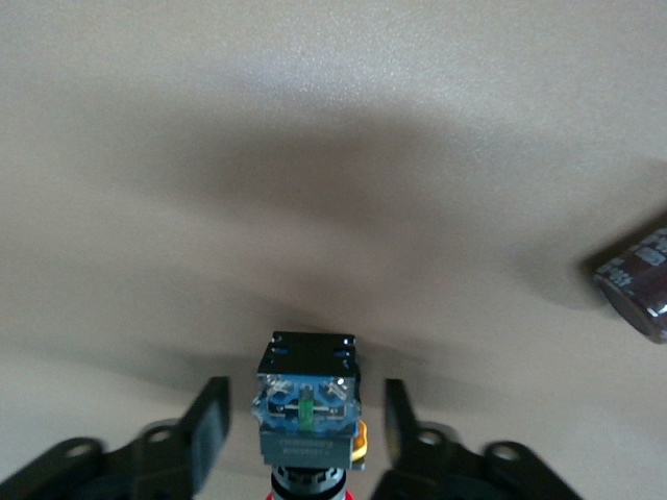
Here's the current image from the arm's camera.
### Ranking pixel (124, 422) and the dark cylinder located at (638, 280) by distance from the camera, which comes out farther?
Pixel (124, 422).

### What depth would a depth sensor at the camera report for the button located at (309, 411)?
13.5cm.

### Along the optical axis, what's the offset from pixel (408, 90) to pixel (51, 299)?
2.7cm.

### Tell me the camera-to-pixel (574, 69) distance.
12.5cm.

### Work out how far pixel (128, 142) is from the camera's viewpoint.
13.6cm.

